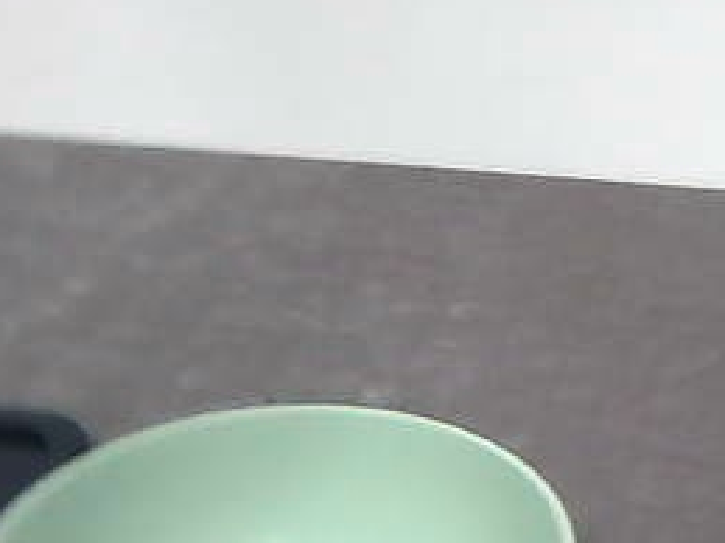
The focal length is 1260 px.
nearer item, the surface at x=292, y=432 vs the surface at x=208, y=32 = The surface at x=292, y=432
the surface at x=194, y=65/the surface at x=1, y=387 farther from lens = The surface at x=194, y=65
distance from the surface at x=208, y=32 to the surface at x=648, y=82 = 25.0 centimetres
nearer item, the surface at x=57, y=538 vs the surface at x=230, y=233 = The surface at x=57, y=538
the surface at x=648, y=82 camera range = 70.3 centimetres
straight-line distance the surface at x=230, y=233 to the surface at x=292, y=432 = 29.5 centimetres
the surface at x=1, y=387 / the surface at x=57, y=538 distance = 18.4 centimetres
